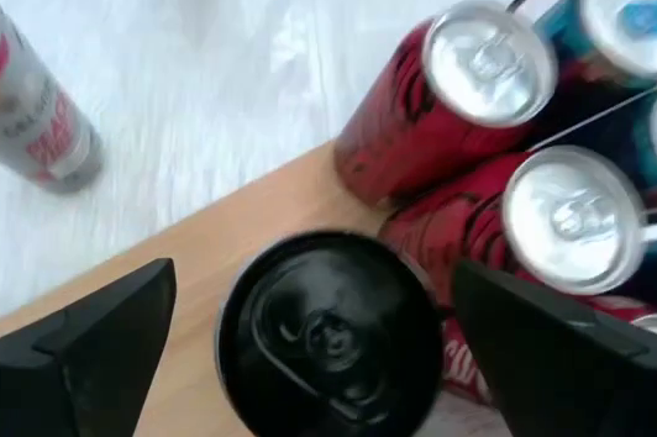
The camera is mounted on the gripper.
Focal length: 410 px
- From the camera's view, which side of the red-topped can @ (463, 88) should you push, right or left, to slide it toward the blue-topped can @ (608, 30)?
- Left.
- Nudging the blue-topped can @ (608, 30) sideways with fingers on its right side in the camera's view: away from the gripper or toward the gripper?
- Toward the gripper.
